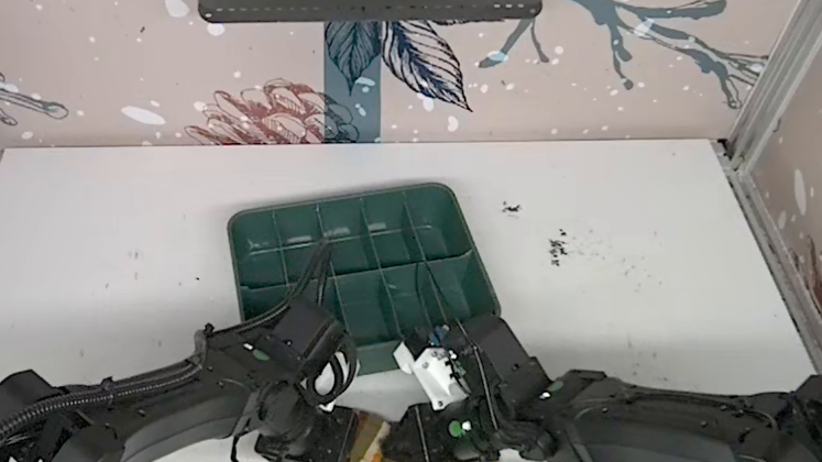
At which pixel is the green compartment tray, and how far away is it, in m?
(399, 261), 1.104 m
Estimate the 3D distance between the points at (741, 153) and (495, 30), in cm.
46.2
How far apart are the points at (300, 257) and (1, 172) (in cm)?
49.3
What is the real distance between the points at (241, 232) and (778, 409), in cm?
66.3
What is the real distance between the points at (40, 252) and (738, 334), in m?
0.934
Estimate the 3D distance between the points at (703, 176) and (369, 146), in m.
0.506
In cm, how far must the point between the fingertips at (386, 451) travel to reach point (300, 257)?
31.6
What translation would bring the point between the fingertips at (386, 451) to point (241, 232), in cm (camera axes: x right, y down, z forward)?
-17.6, -24.2, 14.7
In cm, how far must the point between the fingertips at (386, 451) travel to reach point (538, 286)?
33.3
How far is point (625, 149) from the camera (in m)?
1.249
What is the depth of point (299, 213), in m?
1.062
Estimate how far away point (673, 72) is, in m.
1.171
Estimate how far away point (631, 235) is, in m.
1.127
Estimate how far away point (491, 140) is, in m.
1.256
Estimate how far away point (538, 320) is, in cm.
104.5
